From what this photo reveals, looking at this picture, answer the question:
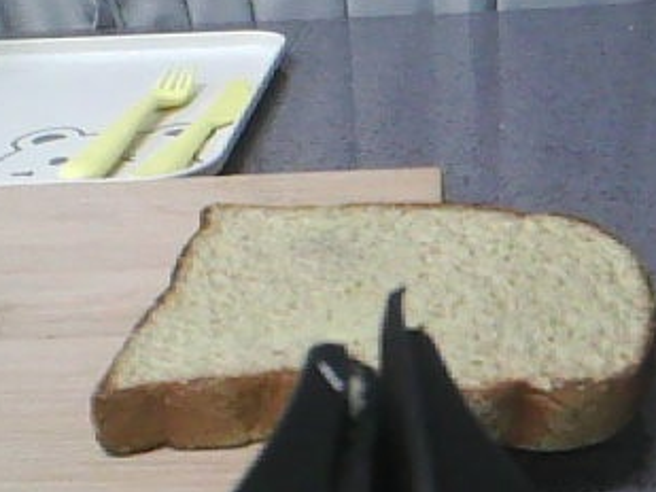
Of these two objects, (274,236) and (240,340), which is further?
(274,236)

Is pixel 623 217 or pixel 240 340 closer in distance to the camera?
pixel 240 340

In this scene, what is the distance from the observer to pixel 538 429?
0.259m

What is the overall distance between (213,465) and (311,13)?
1.822 ft

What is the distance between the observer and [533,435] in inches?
10.24

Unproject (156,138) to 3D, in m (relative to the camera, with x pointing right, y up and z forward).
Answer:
(-0.088, 0.055, 0.534)

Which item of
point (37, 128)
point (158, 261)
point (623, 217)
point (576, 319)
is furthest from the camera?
point (37, 128)

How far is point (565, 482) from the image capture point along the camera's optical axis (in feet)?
0.898

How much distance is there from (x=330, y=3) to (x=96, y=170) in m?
0.338

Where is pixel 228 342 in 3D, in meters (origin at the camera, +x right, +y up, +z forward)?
(-0.026, -0.025, 0.282)

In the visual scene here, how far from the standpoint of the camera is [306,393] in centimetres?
10.0

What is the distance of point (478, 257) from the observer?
0.317 metres

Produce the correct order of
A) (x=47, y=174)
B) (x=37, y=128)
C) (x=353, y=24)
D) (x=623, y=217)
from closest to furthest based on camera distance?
(x=623, y=217), (x=47, y=174), (x=37, y=128), (x=353, y=24)

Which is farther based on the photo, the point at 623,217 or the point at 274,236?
the point at 623,217

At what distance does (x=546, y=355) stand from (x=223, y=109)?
326mm

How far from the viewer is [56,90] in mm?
633

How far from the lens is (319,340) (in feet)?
0.920

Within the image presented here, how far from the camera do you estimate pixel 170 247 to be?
0.382 meters

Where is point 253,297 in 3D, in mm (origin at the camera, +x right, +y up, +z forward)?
(-21, -15, 304)

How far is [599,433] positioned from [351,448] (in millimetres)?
184

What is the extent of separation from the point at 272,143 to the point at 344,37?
0.212m

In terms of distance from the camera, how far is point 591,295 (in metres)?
0.294

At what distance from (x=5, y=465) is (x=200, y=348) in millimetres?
55
